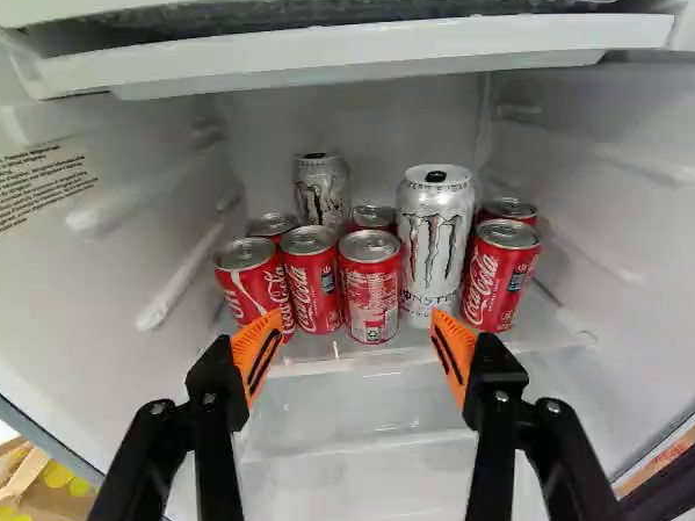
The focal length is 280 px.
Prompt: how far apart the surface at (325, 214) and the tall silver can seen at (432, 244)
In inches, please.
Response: 5.5

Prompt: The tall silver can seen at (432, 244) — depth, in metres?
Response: 0.230

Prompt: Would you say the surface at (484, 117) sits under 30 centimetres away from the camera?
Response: no

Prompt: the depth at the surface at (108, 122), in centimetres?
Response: 19.8

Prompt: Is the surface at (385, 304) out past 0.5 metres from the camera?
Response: no

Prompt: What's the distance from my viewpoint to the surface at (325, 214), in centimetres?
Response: 32.3

